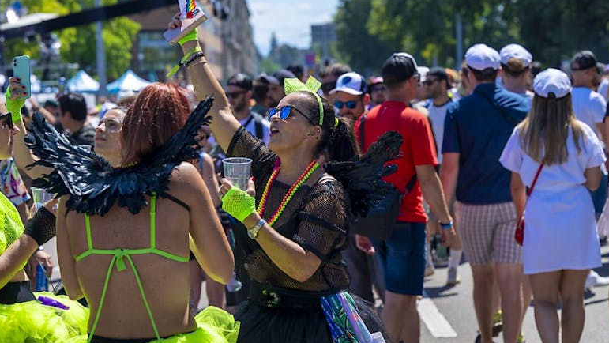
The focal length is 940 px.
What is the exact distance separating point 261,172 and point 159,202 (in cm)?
118

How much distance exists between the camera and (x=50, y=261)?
456 cm

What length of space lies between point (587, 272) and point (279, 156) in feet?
8.71

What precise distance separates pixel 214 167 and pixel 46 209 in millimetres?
3871

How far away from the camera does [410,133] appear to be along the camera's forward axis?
20.0ft

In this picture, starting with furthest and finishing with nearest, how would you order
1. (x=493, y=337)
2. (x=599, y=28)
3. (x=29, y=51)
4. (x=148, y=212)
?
1. (x=29, y=51)
2. (x=599, y=28)
3. (x=493, y=337)
4. (x=148, y=212)

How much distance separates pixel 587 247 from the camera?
18.9 feet

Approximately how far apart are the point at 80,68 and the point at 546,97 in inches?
1813

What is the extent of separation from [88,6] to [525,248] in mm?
44582

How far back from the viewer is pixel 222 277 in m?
3.36

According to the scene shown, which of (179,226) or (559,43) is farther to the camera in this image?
(559,43)

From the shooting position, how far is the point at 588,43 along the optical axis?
106ft

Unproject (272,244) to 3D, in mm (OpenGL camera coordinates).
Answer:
(-121, -280, -3592)

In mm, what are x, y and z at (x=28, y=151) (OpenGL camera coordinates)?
(-1428, 104, -4804)

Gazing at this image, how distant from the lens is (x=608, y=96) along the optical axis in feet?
21.5

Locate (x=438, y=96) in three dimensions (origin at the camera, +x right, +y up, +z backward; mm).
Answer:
(1510, 849, -10542)

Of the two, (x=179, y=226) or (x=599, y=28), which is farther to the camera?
(x=599, y=28)

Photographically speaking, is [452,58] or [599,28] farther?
[452,58]

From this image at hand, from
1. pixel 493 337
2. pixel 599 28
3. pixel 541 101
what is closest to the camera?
pixel 541 101

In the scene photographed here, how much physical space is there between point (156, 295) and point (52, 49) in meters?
21.6

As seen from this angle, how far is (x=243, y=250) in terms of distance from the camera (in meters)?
4.03

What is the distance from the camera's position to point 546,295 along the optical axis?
19.2ft

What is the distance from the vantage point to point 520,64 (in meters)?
6.79
